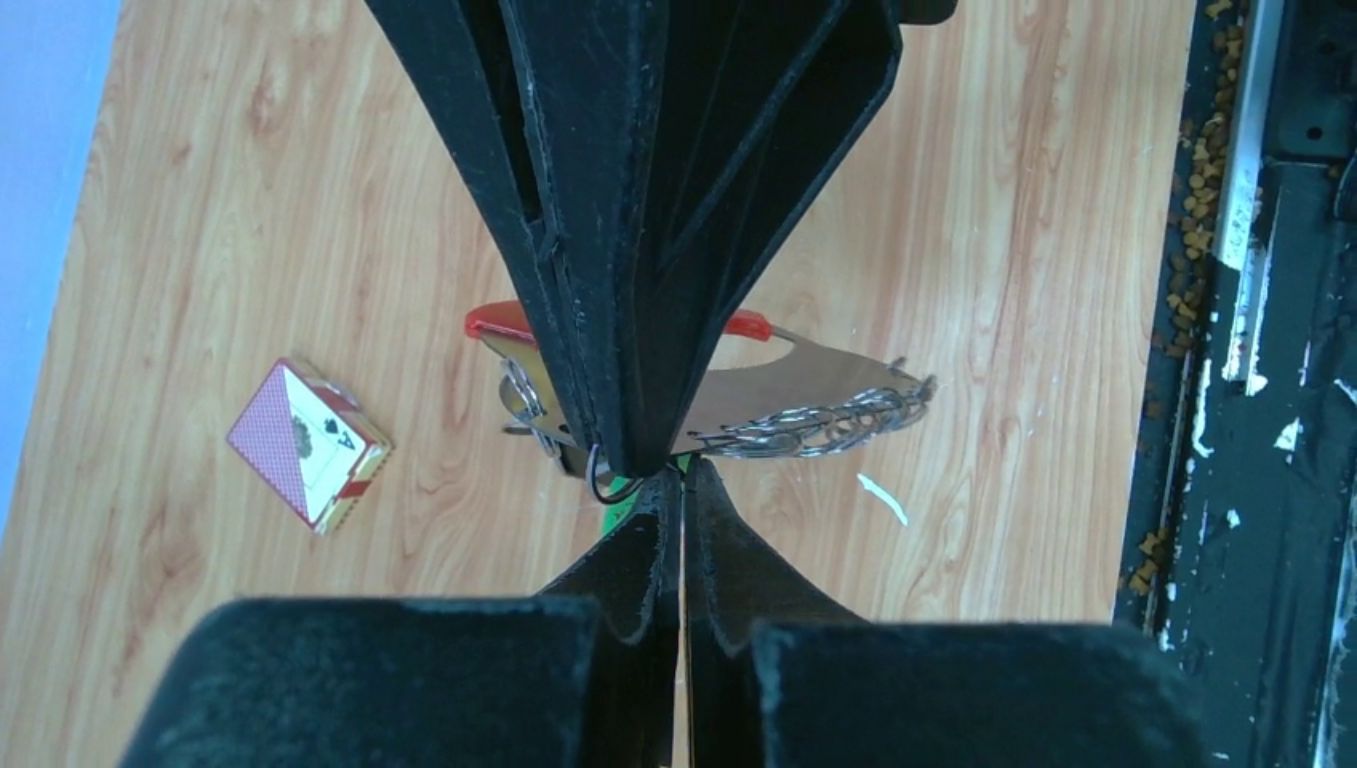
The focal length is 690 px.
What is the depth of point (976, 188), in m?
0.35
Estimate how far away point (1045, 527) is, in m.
0.33
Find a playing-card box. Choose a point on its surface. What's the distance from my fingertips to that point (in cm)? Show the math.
Where the fingertips would meet: pixel (684, 472), depth ≈ 14.9 cm
Playing-card box: pixel (303, 436), depth ≈ 41.4 cm
Ahead = object depth - fingertip depth = 41.4 - 14.9 = 26.5 cm
Right of the fingertips ≈ -23.2 cm
Down from the fingertips ≈ 1.0 cm
Straight-line distance = √(ahead² + right² + down²) = √(26.5² + (-23.2)² + 1.0²) = 35.2 cm
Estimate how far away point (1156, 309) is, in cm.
34.1
